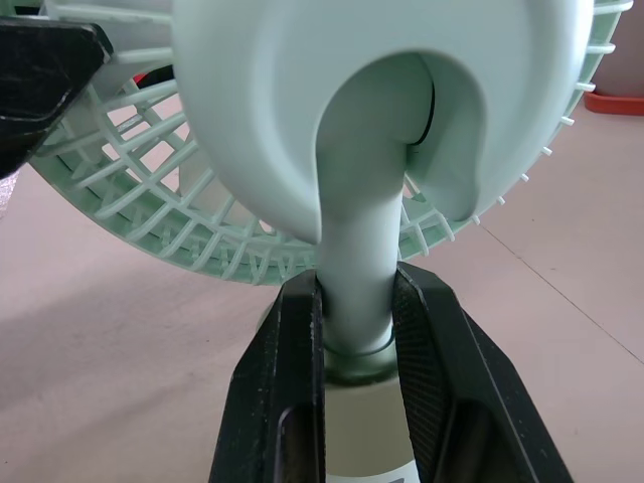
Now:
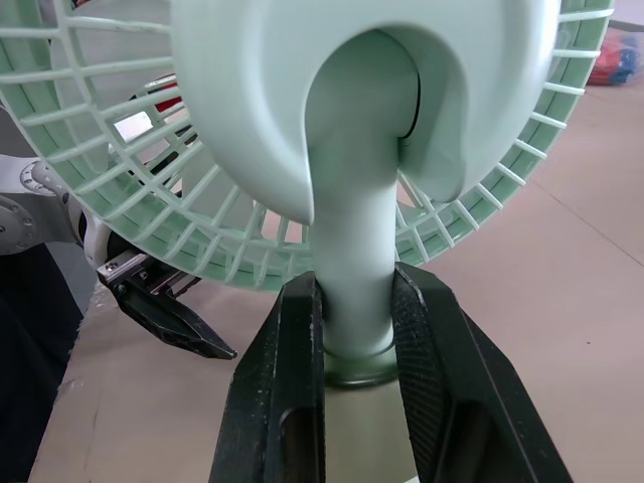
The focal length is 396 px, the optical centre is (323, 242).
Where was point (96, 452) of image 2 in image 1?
out of view
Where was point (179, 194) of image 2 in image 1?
moved
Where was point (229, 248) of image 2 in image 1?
moved
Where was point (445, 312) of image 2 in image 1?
on the gripper
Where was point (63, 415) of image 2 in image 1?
out of view
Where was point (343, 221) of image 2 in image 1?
moved
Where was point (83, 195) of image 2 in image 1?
moved
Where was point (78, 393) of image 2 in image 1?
out of view
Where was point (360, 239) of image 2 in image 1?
moved
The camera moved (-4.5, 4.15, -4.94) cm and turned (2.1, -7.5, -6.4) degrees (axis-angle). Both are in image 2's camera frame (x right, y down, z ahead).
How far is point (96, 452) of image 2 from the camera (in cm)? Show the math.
In image 1: out of view, so can't triangulate
Estimated depth: about 20.9 cm
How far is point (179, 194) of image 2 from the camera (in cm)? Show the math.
In image 1: it moved, so can't triangulate
Estimated depth: about 10.4 cm
